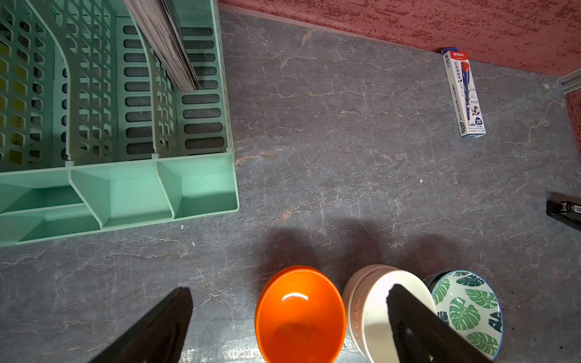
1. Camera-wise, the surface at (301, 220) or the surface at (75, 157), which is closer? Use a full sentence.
Of the surface at (301, 220) and the surface at (75, 157), the lower depth value goes to the surface at (75, 157).
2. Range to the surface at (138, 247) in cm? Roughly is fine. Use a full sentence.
The camera sees the surface at (138, 247) at a depth of 28cm.
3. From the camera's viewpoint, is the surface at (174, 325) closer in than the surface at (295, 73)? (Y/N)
Y.
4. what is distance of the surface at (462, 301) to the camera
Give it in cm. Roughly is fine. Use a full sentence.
By my estimate, the surface at (462, 301) is 33cm from the camera.
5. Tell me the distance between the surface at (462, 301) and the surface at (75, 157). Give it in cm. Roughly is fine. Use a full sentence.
The surface at (462, 301) and the surface at (75, 157) are 57cm apart.
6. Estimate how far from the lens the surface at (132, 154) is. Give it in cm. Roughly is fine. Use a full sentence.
The z-distance from the camera to the surface at (132, 154) is 30cm.
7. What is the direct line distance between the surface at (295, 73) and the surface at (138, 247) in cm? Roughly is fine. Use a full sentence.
A string stretched from the surface at (295, 73) to the surface at (138, 247) would measure 37cm.
